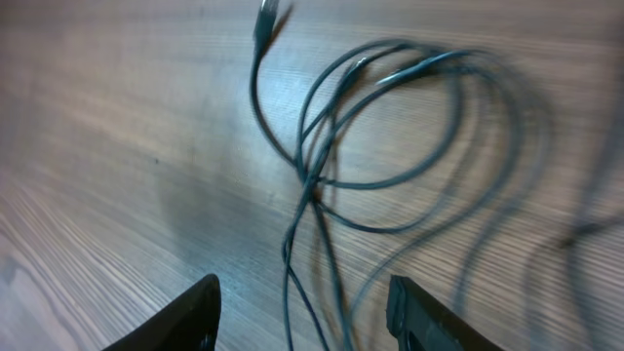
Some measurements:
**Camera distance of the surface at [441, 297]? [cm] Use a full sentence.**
In this image, the depth of the surface at [441, 297] is roughly 19.2 cm.

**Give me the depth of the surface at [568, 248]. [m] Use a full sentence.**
From where the picture was taken, the surface at [568, 248] is about 0.166 m away.

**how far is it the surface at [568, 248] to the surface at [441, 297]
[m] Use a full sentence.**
In the real scene, the surface at [568, 248] and the surface at [441, 297] are separated by 0.072 m, point to point.

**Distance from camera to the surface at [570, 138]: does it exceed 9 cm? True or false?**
True

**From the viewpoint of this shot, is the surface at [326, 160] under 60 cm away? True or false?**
True

